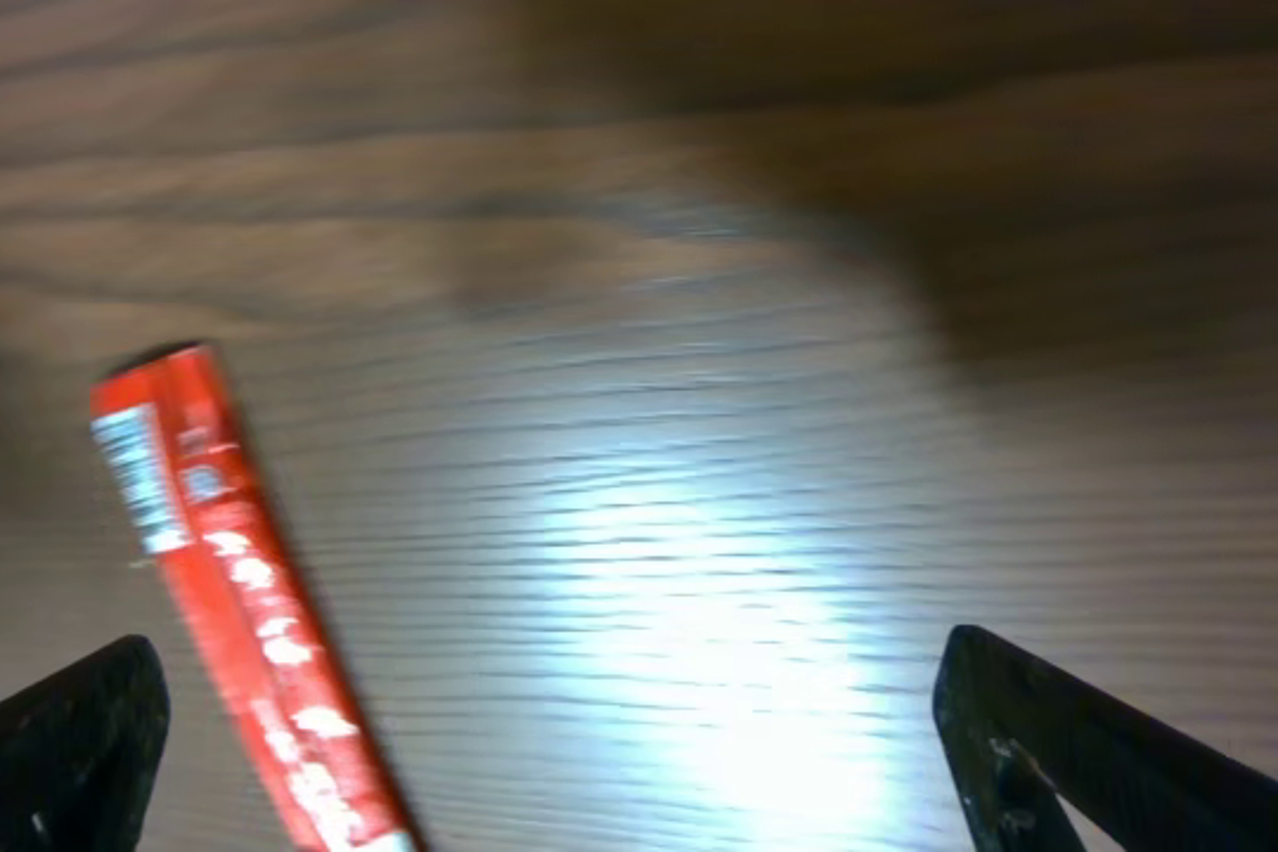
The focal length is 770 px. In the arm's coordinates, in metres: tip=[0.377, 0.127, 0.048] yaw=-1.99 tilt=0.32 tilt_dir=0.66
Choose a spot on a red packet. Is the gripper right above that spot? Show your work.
Red packet: at (169, 434)
Spot straight below the gripper: (624, 521)
Error right in the picture ≈ -0.101 m
Error up in the picture ≈ 0.010 m
Picture right, in the arm's axes = (cos(yaw), sin(yaw)) = (cos(-1.99), sin(-1.99)) = (-0.407, -0.913)
Picture up, in the arm's axes = (-sin(yaw), cos(yaw)) = (0.913, -0.407)
Move = error right · picture right + error up · picture up = -0.101 · (-0.407, -0.913) + 0.010 · (0.913, -0.407) = (0.050, 0.088) m
New position = tip + move = (0.377, 0.127) + (0.050, 0.088) = (0.427, 0.215) m
Length of the move = √(0.050² + 0.088²) = 0.101 m
Lined up (within 0.02 m)? 0.101 ≥ 0.02, so no
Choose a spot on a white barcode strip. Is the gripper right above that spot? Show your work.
White barcode strip: at (121, 429)
Spot straight below the gripper: (624, 521)
Error right in the picture ≈ -0.113 m
Error up in the picture ≈ 0.011 m
Picture right, in the arm's axes = (cos(yaw), sin(yaw)) = (cos(-1.99), sin(-1.99)) = (-0.407, -0.913)
Picture up, in the arm's axes = (-sin(yaw), cos(yaw)) = (0.913, -0.407)
Move = error right · picture right + error up · picture up = -0.113 · (-0.407, -0.913) + 0.011 · (0.913, -0.407) = (0.056, 0.099) m
New position = tip + move = (0.377, 0.127) + (0.056, 0.099) = (0.433, 0.226) m
Length of the move = √(0.056² + 0.099²) = 0.114 m
Lined up (within 0.02 m)? 0.114 ≥ 0.02, so no
